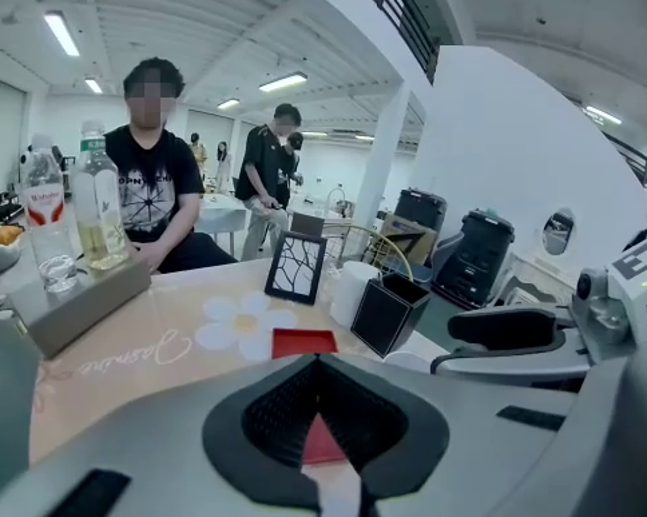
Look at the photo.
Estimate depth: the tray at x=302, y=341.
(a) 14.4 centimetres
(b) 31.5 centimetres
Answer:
(b)
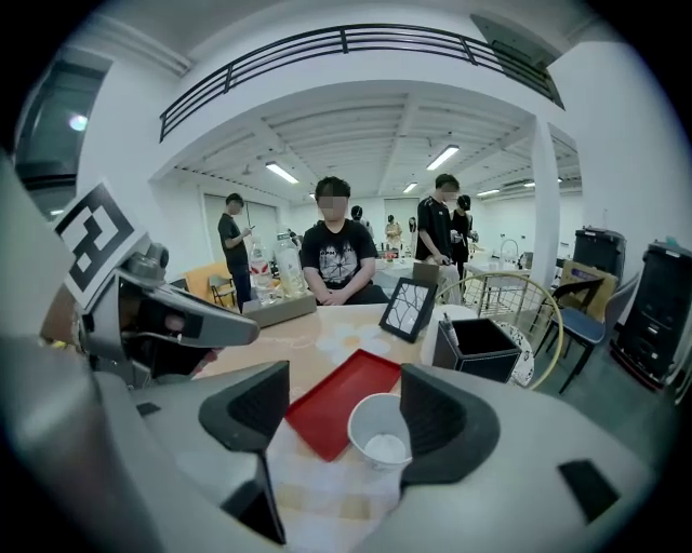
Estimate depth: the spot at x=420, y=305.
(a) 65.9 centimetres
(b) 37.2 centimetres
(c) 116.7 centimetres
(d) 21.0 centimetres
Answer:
(b)
